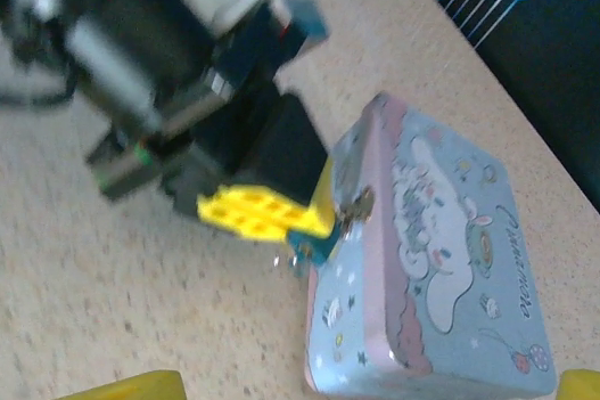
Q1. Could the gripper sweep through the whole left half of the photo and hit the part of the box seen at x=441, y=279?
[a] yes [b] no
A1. b

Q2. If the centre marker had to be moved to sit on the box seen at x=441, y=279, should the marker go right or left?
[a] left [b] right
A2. b

